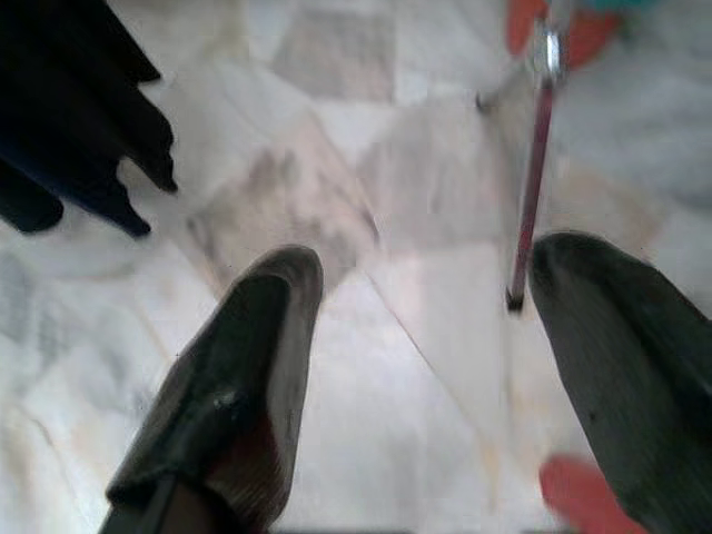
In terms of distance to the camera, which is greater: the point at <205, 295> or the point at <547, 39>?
point at <205, 295>
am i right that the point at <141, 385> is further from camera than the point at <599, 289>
yes
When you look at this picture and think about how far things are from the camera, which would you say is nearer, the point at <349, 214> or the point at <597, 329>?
point at <597, 329>
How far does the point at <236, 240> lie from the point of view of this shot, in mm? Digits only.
735
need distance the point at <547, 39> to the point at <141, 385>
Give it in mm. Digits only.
696
